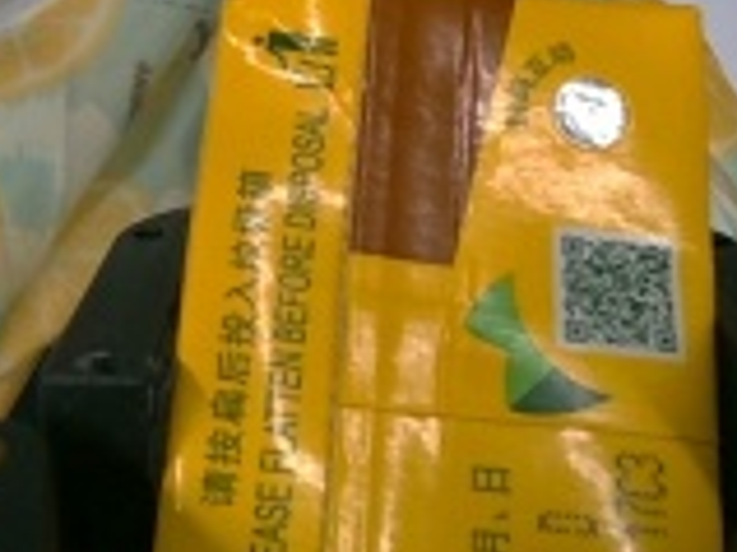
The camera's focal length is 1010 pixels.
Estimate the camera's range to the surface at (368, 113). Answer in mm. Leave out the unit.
82
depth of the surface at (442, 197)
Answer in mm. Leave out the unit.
81
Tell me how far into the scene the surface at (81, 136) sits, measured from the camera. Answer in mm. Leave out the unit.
195
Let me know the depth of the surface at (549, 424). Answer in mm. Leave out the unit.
76
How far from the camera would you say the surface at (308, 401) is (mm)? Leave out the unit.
76
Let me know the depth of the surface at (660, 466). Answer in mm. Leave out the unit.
76
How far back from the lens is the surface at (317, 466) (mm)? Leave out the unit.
74
